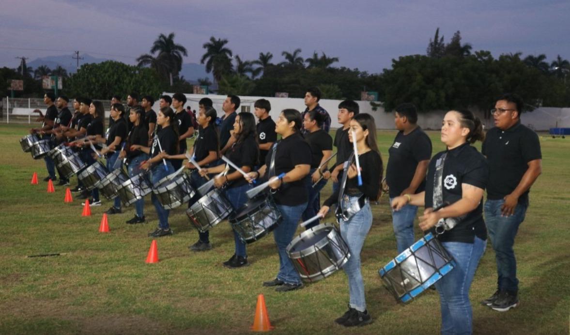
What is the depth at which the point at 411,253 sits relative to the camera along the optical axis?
4668mm

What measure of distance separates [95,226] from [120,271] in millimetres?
3100

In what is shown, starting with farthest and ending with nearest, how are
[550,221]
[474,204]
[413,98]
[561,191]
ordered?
[413,98] > [561,191] > [550,221] > [474,204]

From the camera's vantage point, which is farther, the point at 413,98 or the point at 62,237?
the point at 413,98

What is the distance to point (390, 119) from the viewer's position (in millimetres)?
71625

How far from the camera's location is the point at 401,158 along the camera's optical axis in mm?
6957

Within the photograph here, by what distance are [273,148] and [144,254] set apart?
9.15ft

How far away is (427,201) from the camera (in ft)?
15.7

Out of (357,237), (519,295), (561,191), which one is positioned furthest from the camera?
(561,191)

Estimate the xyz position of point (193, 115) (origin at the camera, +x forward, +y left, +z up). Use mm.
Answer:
(31172, 4360, 2457)

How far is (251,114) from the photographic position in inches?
317

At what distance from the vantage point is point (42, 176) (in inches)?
685

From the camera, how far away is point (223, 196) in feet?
26.5

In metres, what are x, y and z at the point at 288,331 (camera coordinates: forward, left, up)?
(5.79, -0.03, -1.45)

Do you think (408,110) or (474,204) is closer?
(474,204)

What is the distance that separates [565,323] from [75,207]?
9355 mm

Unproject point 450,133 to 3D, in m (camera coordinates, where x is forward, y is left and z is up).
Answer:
(4.69, -1.18, 0.24)

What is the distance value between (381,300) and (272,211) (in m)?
1.48

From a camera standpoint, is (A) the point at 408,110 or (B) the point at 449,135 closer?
(B) the point at 449,135

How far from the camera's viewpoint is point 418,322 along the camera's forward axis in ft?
20.1

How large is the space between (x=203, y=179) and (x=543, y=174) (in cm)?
1537

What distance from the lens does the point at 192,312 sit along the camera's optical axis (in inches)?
249

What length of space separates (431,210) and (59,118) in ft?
40.5
